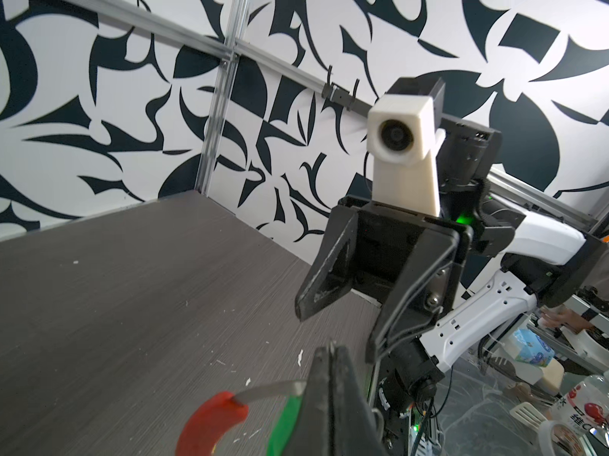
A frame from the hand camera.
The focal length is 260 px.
distance the surface at (35, 130) and the surface at (474, 381)
=> 106.9 cm.
For this image, determine the depth of the surface at (125, 201).
=> 72.9 cm.
Compute the depth of the surface at (474, 381) in camera coordinates.
=> 62.6 cm.
How far apart are the surface at (45, 340) and the surface at (32, 106) in real space, point to point?
=> 37.0 cm.
What depth does the camera see the surface at (45, 340) at?
=> 41.4 cm.
